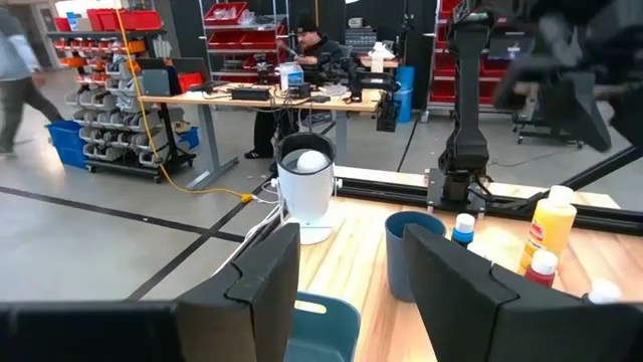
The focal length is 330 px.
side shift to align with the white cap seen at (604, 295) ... right: 31.7 cm
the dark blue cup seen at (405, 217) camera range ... 49.3 cm
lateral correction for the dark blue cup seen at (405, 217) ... right
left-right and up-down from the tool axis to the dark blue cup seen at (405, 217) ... right: 11.2 cm, down: 16.1 cm
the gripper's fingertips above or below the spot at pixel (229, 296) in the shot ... above
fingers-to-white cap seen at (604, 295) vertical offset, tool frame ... down: 19.6 cm
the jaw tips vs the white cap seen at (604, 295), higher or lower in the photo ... higher
